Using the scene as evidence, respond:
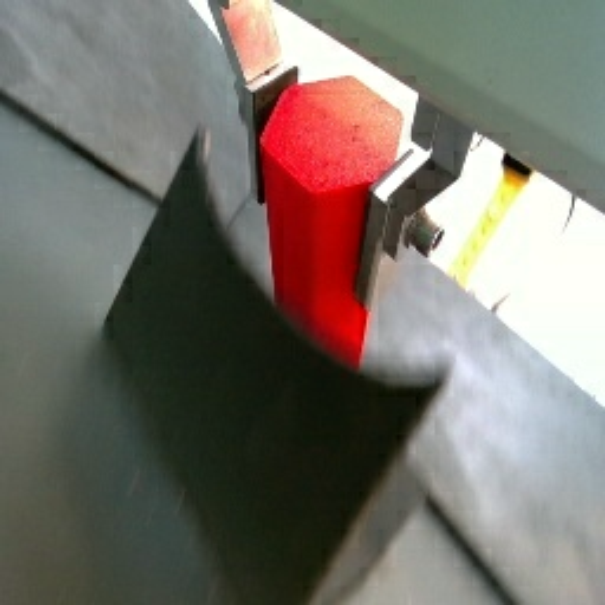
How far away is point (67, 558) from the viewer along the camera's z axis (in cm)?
8.1

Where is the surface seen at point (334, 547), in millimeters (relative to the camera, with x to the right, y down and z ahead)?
(10, 46, 93)

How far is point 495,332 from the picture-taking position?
39.0 centimetres

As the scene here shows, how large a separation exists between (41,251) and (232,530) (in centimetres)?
13.1

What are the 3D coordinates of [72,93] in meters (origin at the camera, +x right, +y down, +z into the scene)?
(-0.189, -0.134, 0.310)

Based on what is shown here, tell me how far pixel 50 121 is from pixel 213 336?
0.265 metres

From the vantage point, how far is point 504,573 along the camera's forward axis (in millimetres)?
258

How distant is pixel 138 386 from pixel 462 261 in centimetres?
46.4

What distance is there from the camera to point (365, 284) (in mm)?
128

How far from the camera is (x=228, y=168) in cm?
47.5

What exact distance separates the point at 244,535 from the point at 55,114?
31.0cm

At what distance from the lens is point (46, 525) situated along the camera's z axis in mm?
83

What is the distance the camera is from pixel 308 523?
3.82 inches

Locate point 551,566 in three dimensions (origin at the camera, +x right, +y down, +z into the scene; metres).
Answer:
(0.183, 0.140, 0.262)

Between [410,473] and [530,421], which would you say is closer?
[410,473]

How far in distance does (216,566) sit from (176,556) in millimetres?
13

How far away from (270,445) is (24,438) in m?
0.064

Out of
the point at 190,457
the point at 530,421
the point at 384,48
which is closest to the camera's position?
the point at 384,48

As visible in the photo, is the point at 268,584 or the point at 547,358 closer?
the point at 268,584

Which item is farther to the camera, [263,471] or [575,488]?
[575,488]

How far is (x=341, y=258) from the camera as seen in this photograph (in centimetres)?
12.3

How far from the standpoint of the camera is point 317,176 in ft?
0.364

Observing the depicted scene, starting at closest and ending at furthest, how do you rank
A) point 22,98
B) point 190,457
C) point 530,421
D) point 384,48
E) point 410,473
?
point 384,48 < point 190,457 < point 410,473 < point 22,98 < point 530,421
